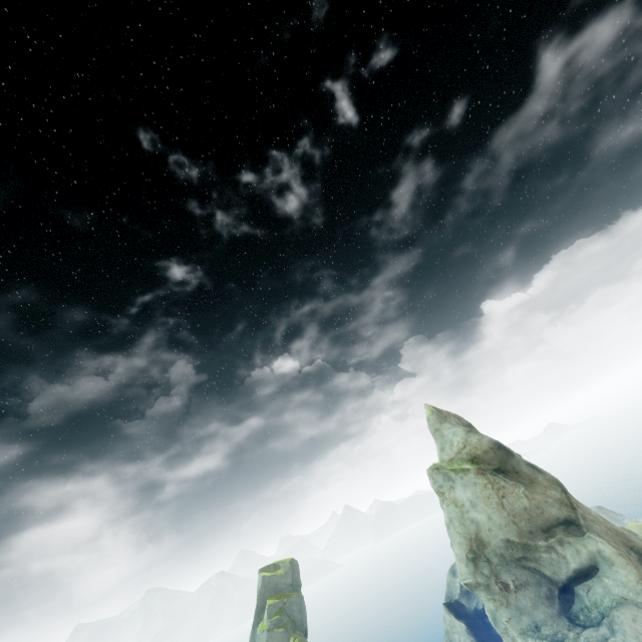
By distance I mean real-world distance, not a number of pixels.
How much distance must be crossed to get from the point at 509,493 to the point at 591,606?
9.00 m

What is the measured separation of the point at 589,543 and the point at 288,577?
43.9m

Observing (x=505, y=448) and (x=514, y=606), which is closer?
(x=514, y=606)

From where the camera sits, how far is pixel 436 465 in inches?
1428

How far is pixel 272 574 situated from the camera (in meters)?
52.9

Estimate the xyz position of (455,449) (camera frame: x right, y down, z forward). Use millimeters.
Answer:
(15355, 14670, 36531)

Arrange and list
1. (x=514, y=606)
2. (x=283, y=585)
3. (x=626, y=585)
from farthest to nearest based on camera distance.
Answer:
(x=283, y=585)
(x=514, y=606)
(x=626, y=585)

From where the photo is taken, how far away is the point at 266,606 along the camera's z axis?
50375 mm

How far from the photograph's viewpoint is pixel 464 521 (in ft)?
106

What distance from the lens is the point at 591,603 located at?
26047mm

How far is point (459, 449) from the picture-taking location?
36.2 meters

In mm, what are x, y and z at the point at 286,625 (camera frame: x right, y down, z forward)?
(-5121, 45051, 47500)

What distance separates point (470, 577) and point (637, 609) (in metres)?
11.8

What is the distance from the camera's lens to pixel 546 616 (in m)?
26.9

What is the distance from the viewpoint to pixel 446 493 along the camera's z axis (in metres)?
34.7

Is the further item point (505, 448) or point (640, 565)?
point (505, 448)

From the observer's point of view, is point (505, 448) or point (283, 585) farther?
point (283, 585)

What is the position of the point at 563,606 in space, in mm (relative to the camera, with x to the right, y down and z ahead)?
(20424, 24060, 27062)

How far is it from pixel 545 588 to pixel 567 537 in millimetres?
4756

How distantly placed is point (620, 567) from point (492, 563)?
955cm

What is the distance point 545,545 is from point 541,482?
5.65 m

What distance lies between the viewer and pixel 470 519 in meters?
32.2

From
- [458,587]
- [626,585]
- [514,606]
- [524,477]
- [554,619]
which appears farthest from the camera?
[458,587]
